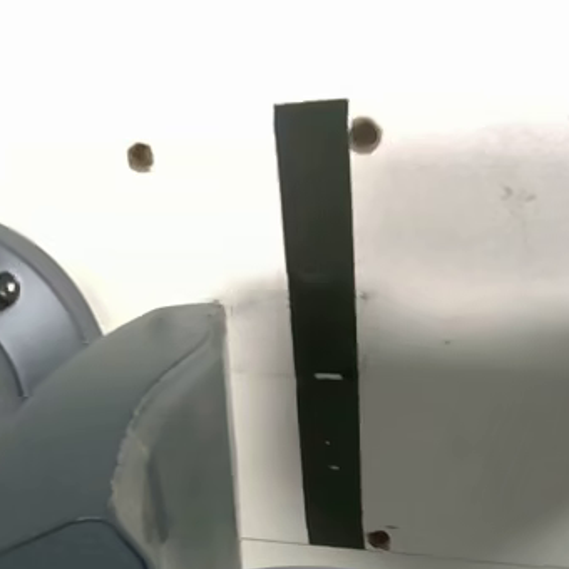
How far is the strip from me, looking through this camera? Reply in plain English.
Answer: The photo places the strip at a depth of 19.9 centimeters.
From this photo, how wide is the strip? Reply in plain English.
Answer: The width of the strip is 1.9 centimeters.
